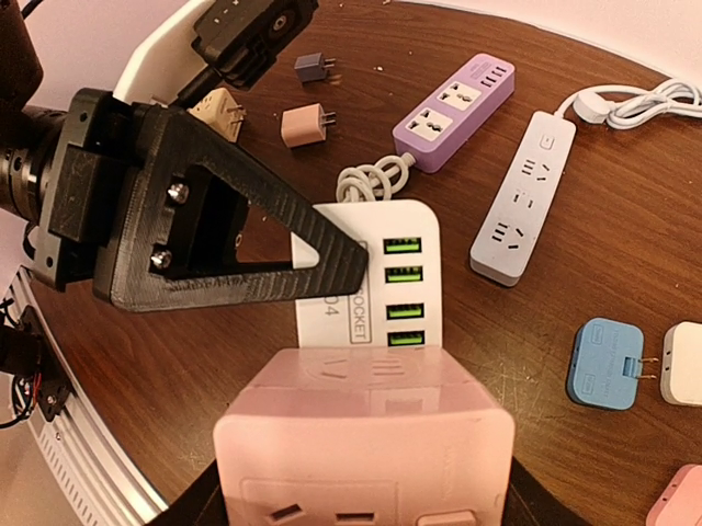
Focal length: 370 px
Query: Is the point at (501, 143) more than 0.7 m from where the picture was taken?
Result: No.
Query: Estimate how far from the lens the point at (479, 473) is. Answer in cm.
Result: 6.3 cm.
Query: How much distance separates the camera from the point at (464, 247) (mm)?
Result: 304 mm.
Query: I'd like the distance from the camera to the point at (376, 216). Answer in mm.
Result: 119 mm.
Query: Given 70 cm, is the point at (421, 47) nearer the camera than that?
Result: Yes.
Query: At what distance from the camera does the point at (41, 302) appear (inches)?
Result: 16.7 in.
